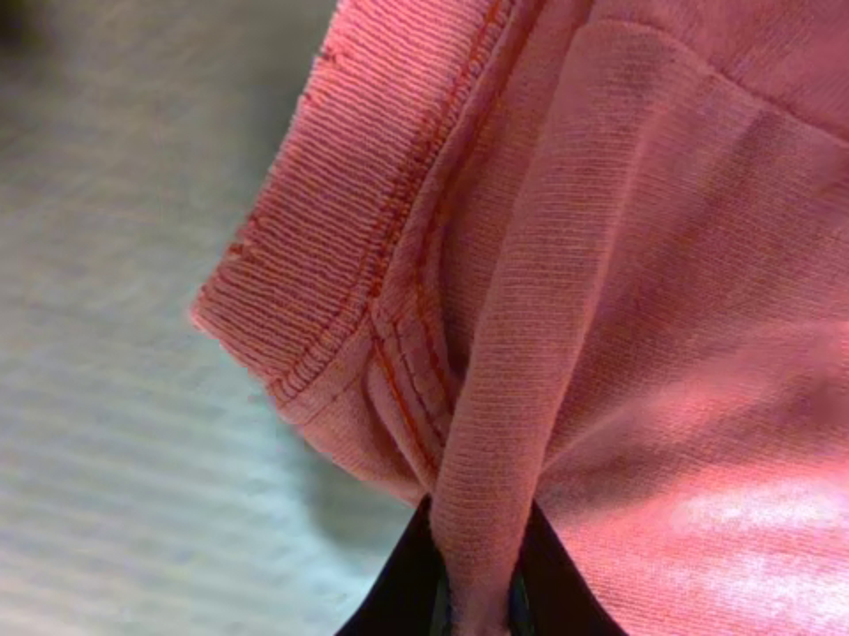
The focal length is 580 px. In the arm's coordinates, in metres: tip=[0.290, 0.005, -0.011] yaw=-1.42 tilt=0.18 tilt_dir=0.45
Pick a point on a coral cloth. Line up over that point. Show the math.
Coral cloth: pixel (492, 511)
Going straight down, the gripper lands at: (473, 521)
Error right in the picture ≈ 0.004 m
Error up in the picture ≈ 0.013 m
Picture right, in the arm's axes = (cos(yaw), sin(yaw)) = (cos(-1.42), sin(-1.42)) = (0.150, -0.989)
Picture up, in the arm's axes = (-sin(yaw), cos(yaw)) = (0.989, 0.150)
Move = error right × picture right + error up × picture up = 0.004 × (0.150, -0.989) + 0.013 × (0.989, 0.150) = (0.013, -0.002) m
Goal = tip + move = (0.290, 0.005) + (0.013, -0.002) = (0.303, 0.003) m
Distance to move = √(0.013² + (-0.002)²) = 0.013 m
Already lined up (within 0.02 m)? 0.013 < 0.02, so yes
